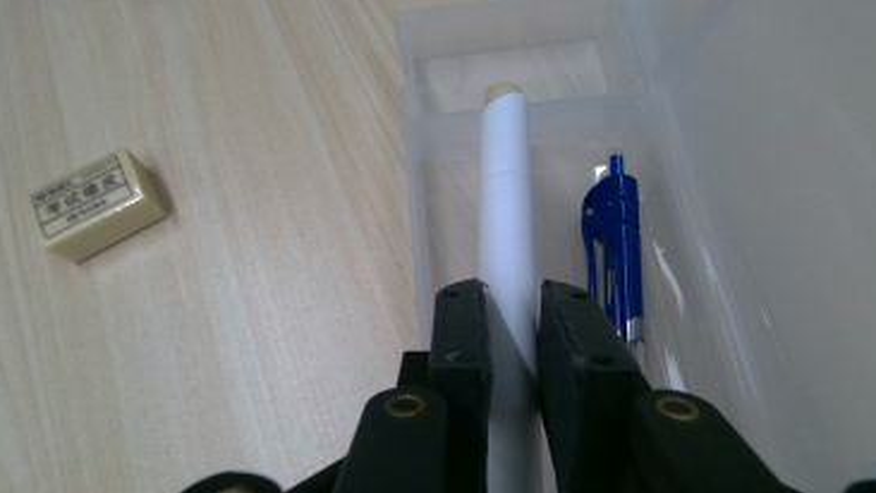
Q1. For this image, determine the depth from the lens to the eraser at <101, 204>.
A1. ~15.5 cm.

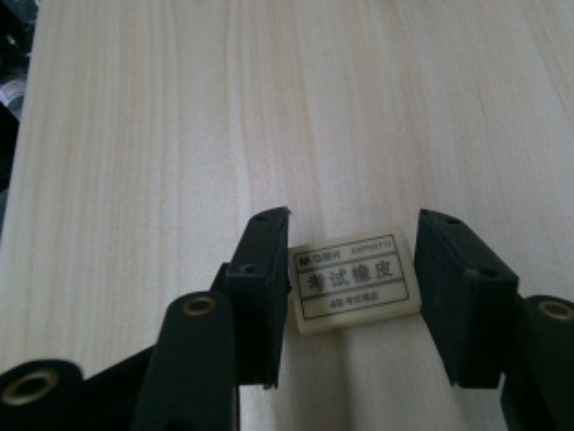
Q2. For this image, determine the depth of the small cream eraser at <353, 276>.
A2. ~8.8 cm.

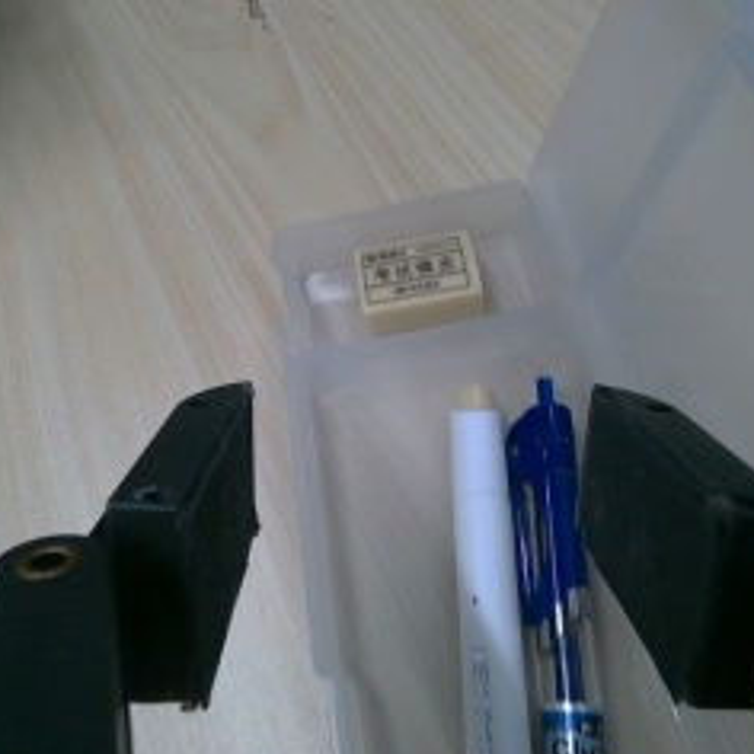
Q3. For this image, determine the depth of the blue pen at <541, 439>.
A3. ~16.2 cm.

